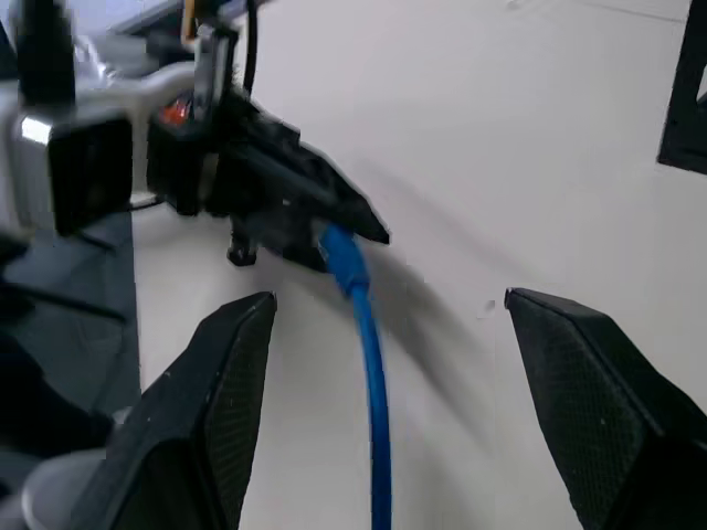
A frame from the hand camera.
What's the depth to the point at (484, 399)? (Unit: millimetres) Leave out the unit.
Answer: 162
Tell me the distance from the viewpoint to the point at (618, 340). (Unit: millimetres) Leave out the unit.
Answer: 70
how far away is the point at (419, 194) from the camera in this shot
(Unit: millimetres) Leave out the unit.
Answer: 248
What's the camera depth reading for the point at (66, 139)? (Unit: millimetres) Leave out the unit.
Answer: 137
depth of the point at (219, 156)
(Unit: millimetres) Leave out the unit.
Answer: 171
How far is the point at (159, 131) from me, looking through this camera? (Unit: millimetres) Leave out the unit.
Answer: 162
How far from the camera would you say the point at (160, 290) is? (Unit: millimetres) Leave out the unit.
Answer: 257
Between the point at (159, 131) and the point at (419, 194), how far is it? (Unit: millimetres) Leave out the unit.
Answer: 140
